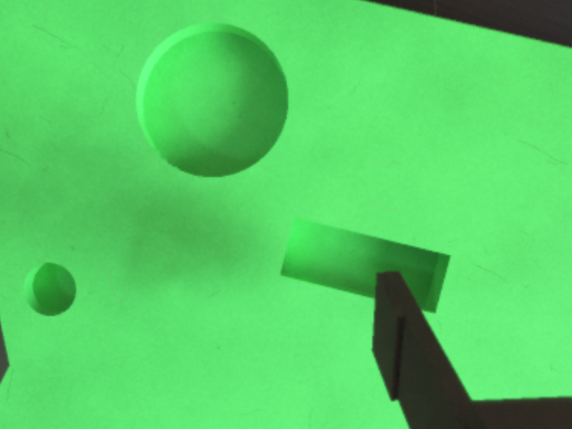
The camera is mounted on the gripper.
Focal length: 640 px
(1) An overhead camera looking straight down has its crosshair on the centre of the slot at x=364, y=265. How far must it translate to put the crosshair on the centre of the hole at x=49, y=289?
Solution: About 0.076 metres
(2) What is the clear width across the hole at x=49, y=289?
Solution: About 0.013 metres
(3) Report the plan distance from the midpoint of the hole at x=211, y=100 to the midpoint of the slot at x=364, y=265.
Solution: About 0.053 metres
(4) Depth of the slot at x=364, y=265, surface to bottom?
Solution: About 0.010 metres
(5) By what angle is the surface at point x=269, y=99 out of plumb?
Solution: About 90 deg
